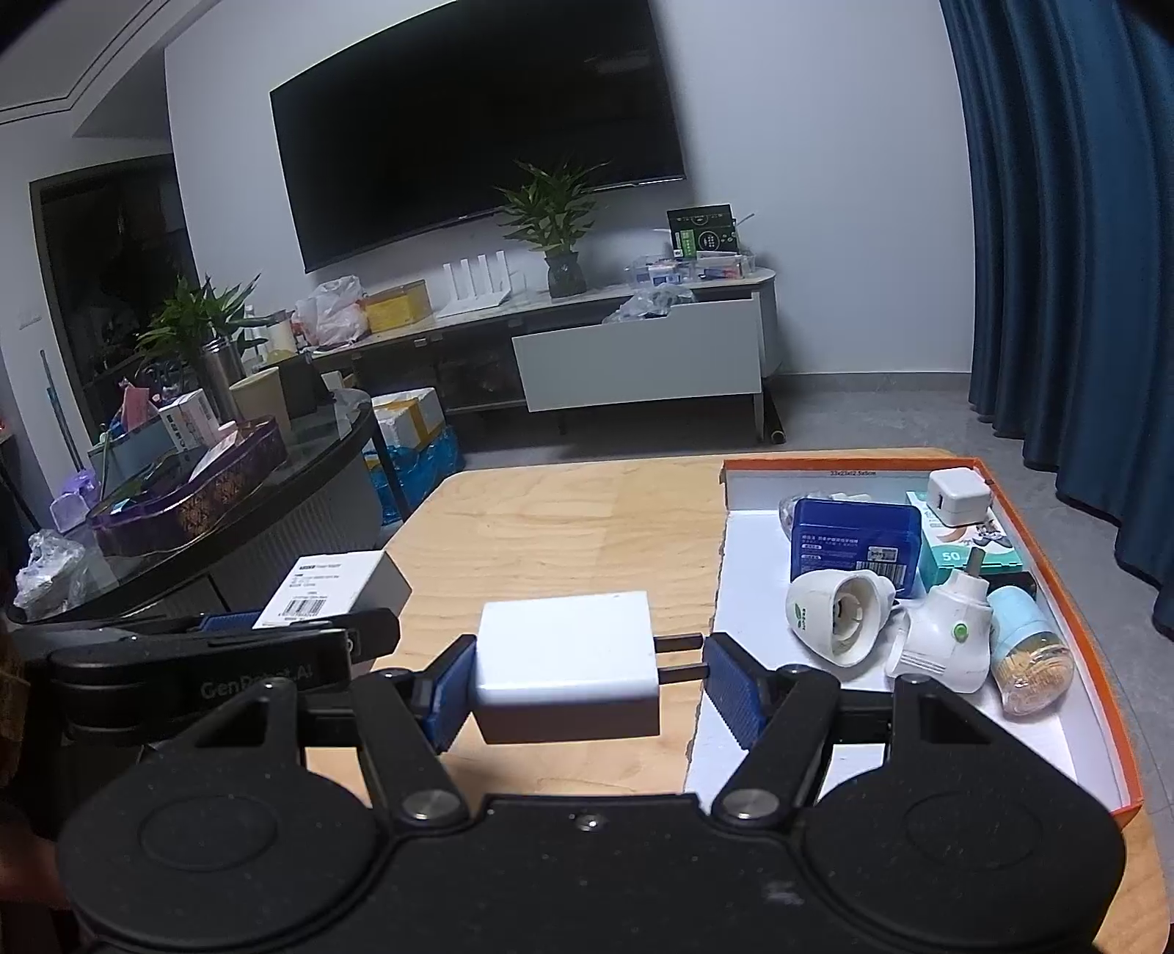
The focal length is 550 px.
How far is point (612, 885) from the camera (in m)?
0.04
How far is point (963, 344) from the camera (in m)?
1.43
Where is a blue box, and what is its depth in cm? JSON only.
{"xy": [855, 540], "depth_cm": 32.8}
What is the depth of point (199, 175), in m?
1.56
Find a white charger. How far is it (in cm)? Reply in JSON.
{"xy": [564, 668], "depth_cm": 12.6}
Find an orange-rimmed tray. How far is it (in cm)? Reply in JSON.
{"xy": [1057, 610], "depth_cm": 23.4}
